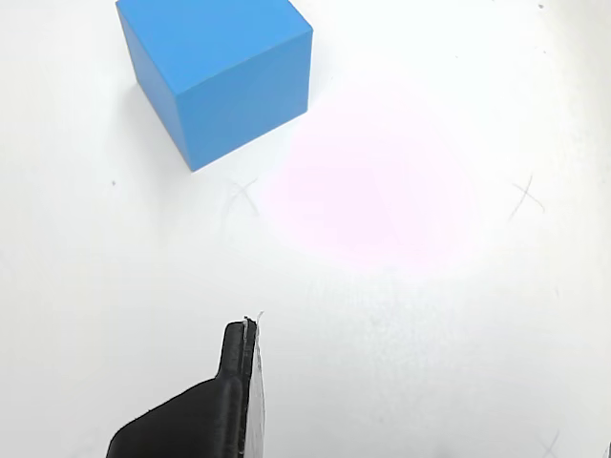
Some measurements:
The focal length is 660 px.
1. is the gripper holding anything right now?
no, it's empty
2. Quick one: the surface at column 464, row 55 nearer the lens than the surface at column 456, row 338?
no
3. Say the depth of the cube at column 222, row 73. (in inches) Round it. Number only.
8
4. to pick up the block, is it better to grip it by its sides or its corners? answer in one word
sides
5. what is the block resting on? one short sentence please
the block is resting on a white surface.
